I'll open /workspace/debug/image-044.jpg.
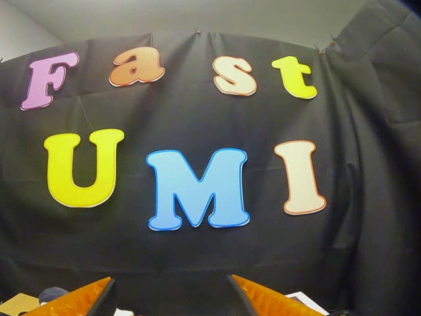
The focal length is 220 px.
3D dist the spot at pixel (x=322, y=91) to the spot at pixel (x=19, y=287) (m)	1.68
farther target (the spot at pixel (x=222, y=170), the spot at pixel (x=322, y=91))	spot at pixel (x=322, y=91)
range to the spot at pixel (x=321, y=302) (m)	0.65
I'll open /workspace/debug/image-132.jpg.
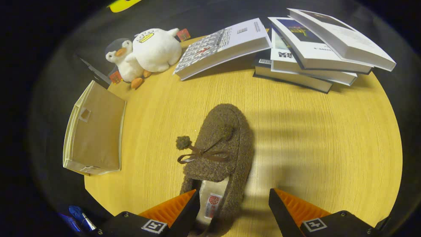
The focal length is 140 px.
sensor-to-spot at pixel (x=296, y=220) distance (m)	0.06
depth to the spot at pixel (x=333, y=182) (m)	0.14
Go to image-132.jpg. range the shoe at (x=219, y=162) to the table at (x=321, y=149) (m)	0.17
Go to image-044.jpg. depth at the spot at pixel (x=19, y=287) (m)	0.54
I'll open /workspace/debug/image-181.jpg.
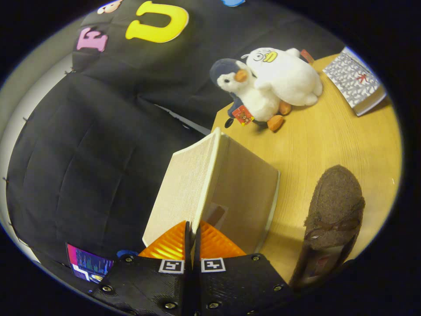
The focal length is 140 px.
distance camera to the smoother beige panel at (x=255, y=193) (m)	0.21
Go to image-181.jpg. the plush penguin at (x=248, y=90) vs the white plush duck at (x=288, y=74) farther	plush penguin
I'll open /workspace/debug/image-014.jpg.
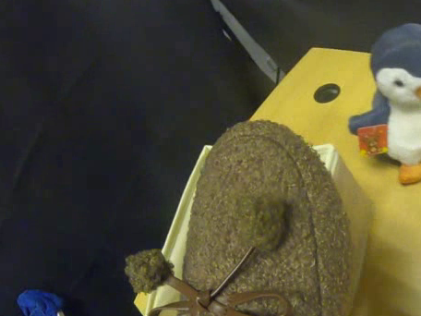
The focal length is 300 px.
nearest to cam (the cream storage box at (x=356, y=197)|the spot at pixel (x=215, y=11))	cream storage box at (x=356, y=197)
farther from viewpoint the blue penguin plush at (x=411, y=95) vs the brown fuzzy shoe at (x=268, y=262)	blue penguin plush
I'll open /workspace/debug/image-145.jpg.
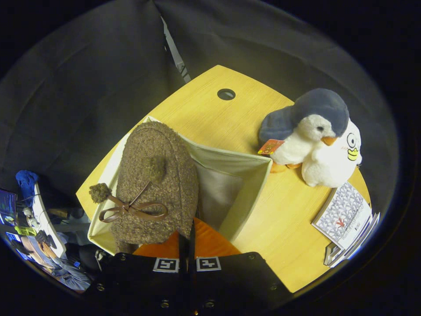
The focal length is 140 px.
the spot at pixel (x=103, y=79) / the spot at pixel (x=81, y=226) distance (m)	1.15
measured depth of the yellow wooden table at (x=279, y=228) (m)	0.28
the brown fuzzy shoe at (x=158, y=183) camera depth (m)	0.12
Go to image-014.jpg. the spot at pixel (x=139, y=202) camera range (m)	0.98
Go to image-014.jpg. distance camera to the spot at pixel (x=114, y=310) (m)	1.05
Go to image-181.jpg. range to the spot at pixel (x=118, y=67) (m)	0.56
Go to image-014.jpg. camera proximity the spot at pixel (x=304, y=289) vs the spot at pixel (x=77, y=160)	spot at pixel (x=304, y=289)
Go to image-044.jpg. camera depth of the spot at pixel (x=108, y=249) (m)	0.65
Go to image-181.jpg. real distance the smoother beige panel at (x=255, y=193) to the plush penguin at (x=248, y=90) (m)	0.26
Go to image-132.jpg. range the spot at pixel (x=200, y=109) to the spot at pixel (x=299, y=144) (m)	0.21
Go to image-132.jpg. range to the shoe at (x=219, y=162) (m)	0.16
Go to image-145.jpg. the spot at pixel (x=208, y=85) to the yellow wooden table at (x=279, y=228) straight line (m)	0.53
